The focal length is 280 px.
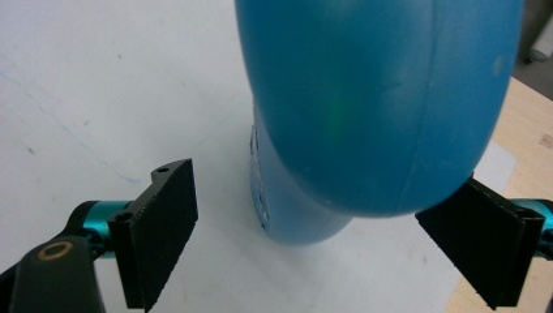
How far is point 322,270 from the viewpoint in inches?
7.29

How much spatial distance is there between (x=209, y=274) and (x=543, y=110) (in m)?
0.297

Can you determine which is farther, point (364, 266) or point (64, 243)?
point (364, 266)

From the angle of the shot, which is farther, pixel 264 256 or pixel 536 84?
pixel 536 84

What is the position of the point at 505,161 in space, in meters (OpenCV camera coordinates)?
(0.179, 0.004, 0.220)

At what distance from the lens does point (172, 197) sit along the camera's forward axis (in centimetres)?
8.5

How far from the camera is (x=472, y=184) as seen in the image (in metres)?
0.078

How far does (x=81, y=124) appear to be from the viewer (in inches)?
8.02

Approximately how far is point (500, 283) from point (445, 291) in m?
0.144

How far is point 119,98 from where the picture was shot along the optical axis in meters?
0.212

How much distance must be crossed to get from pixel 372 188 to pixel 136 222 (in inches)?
2.06

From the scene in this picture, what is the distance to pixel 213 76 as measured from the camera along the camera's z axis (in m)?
0.224

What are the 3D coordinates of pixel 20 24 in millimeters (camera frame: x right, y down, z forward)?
(-207, -107, 229)

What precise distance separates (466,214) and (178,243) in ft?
0.277

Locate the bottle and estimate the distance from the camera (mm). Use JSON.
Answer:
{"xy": [378, 111], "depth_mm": 41}

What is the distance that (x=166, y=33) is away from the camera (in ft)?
0.770

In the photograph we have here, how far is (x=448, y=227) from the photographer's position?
3.40 inches

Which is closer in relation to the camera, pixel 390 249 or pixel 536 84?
pixel 390 249
